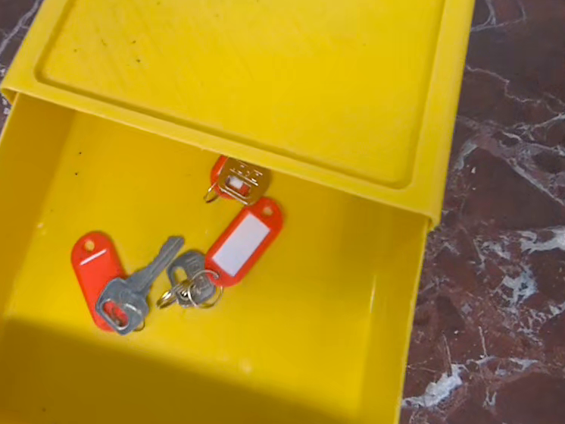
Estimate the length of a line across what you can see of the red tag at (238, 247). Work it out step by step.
Physical size ~ 4.7 cm
Edge pixels: (216, 276), (275, 202)
Apparent size = sqrt((275 - 216)**2 + (276 - 202)**2) = 95 px
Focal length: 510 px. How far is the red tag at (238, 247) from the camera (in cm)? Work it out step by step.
Distance from the camera = focal length * physical size / apparent size = 510 * 4.7 / 95 = 25.2 cm
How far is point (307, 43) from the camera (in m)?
0.225
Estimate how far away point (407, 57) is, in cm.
22.1
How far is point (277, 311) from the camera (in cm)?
25.3
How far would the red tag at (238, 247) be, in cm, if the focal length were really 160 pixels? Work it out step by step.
Distance from the camera = focal length * physical size / apparent size = 160 * 4.7 / 95 = 7.9 cm
